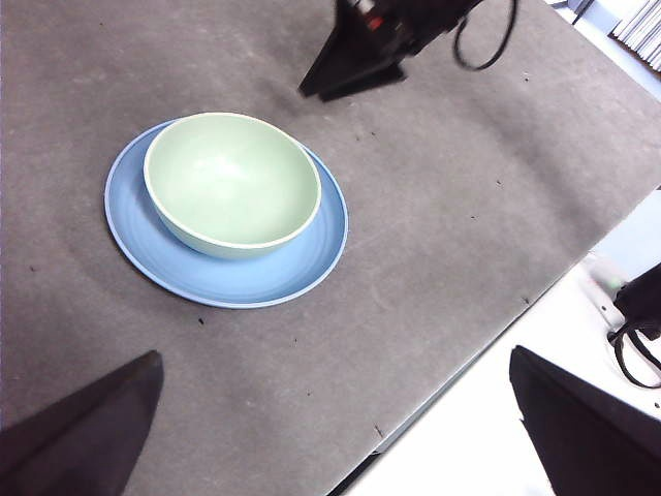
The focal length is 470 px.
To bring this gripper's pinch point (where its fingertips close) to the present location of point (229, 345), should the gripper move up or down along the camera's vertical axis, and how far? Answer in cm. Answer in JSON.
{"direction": "down", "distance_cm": 4.4}

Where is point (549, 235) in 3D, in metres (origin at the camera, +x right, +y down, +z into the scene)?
(0.248, -0.016, 0.552)

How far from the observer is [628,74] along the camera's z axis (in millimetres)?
880

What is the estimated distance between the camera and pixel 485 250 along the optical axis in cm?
50.3

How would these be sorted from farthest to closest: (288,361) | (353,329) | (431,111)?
1. (431,111)
2. (353,329)
3. (288,361)

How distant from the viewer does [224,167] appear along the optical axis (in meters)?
0.433

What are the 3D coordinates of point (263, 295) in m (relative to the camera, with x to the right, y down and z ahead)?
(-0.060, 0.038, 0.380)

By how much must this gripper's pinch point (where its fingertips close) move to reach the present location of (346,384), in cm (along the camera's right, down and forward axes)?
(0.5, 7.8, 24.6)

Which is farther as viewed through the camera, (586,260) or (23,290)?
(586,260)

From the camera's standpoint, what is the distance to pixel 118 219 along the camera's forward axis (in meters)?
0.368

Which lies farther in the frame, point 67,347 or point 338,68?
point 338,68

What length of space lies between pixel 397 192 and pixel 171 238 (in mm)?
239

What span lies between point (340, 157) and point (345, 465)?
1.000 ft

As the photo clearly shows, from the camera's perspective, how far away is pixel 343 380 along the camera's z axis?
0.370m

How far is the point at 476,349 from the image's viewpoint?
0.428 meters

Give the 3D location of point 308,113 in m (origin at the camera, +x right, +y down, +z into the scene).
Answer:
(-0.034, -0.153, 0.529)

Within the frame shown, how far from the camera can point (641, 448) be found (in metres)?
0.075

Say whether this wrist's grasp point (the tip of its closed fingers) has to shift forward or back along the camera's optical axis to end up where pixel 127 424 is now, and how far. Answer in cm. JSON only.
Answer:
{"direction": "back", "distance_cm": 1.9}

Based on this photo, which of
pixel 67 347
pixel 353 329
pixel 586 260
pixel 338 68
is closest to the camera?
pixel 67 347

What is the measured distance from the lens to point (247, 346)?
0.360m

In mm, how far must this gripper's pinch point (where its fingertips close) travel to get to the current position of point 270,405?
240

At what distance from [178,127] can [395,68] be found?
8.21 inches

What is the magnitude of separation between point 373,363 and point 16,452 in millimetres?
327

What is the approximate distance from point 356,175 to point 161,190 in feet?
0.678

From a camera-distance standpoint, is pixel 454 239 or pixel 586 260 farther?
pixel 586 260

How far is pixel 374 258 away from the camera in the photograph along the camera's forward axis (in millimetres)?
447

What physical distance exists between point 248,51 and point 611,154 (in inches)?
21.25
